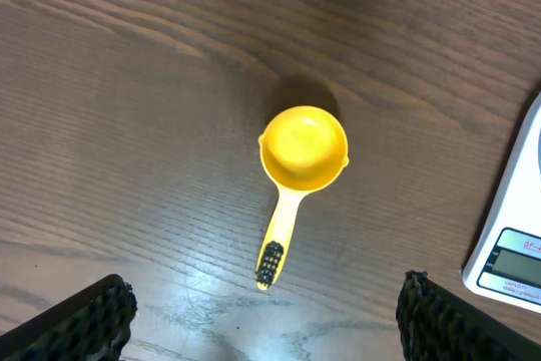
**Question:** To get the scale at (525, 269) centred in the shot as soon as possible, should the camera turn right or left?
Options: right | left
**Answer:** right

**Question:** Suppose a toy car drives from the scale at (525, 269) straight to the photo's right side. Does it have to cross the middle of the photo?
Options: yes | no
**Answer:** no

